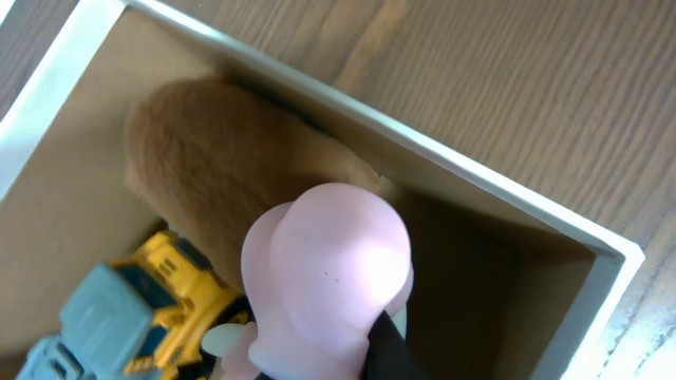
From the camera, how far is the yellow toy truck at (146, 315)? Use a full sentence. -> The depth at the yellow toy truck at (146, 315) is 12.1 cm.
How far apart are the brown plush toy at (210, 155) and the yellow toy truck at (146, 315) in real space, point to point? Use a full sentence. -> The distance separating the brown plush toy at (210, 155) and the yellow toy truck at (146, 315) is roughly 6.1 cm.
